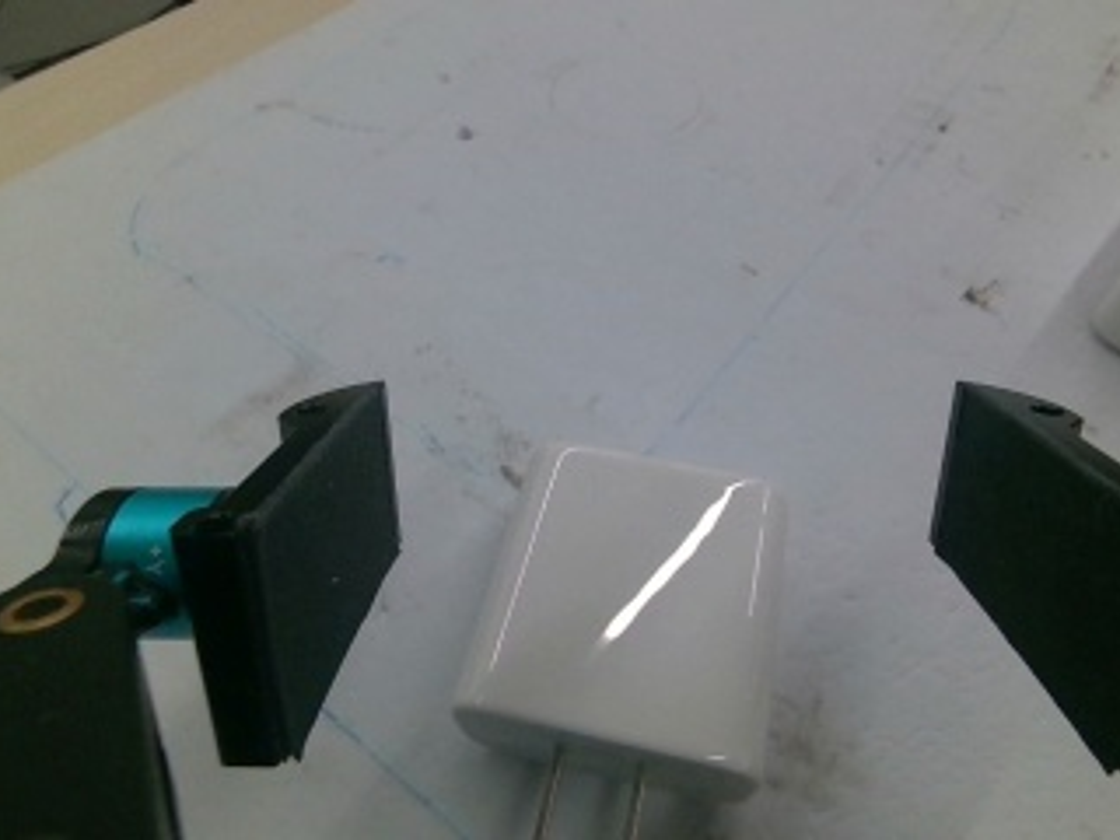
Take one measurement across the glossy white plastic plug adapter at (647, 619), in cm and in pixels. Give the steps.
Real span ≈ 4.4 cm
Endpoints: (492, 585), (772, 647)
Span in the image = √((772 − 492)² + (647 − 585)²) = 287 px
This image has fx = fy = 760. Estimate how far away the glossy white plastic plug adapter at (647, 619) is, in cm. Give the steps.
Distance = focal length × real span / span in the image = 760 × 4.4 / 287 = 11.7 cm
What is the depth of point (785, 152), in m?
0.232
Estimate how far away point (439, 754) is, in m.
0.132
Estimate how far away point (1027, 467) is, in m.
0.087
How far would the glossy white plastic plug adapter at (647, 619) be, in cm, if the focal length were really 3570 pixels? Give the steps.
Distance = focal length × real span / span in the image = 3570 × 4.4 / 287 = 54.7 cm
